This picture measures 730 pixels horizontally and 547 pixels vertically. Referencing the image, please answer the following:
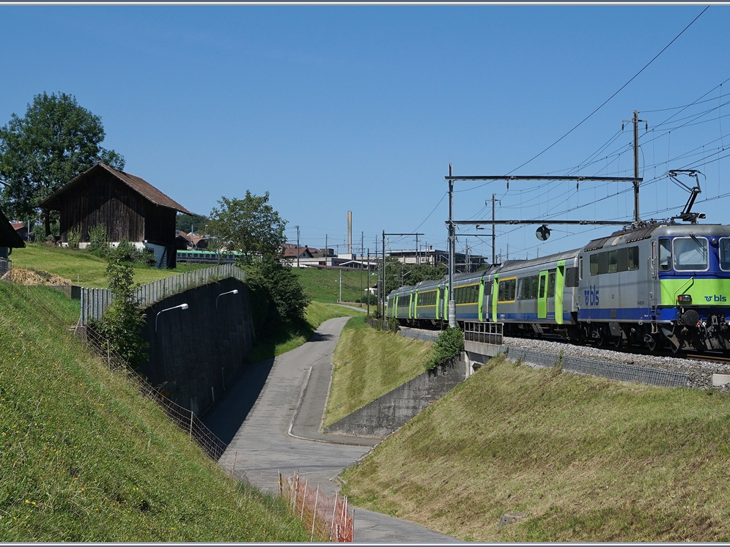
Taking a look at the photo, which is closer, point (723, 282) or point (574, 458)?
point (574, 458)

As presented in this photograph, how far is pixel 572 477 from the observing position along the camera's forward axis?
16.3 metres

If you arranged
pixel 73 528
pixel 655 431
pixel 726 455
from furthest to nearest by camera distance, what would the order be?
1. pixel 655 431
2. pixel 726 455
3. pixel 73 528

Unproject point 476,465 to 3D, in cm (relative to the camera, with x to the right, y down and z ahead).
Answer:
(293, 504, 2118)

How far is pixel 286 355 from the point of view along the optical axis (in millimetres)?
66852

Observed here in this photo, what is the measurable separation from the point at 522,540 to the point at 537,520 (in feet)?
1.83

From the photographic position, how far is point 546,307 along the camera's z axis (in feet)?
102

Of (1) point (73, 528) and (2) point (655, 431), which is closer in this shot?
(1) point (73, 528)

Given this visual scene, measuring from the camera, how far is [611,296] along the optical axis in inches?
952

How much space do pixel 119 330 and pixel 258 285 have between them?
1733 inches

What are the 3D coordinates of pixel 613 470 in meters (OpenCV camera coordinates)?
(4.77, 3.78, 15.42)

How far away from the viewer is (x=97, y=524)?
30.9ft

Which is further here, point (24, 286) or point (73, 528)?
point (24, 286)

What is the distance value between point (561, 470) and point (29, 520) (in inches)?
455

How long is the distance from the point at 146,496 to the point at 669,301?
47.7 ft

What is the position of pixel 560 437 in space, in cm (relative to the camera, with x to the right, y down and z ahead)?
(459, 386, 1894)

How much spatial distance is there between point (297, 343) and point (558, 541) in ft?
196

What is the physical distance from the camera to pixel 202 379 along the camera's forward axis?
141 ft

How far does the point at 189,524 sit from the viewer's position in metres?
11.3

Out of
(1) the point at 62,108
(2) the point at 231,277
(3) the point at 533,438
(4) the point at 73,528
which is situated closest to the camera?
(4) the point at 73,528

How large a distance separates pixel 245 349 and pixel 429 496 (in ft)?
139

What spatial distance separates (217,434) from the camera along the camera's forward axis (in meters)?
38.5

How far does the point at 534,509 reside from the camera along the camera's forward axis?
1564 centimetres
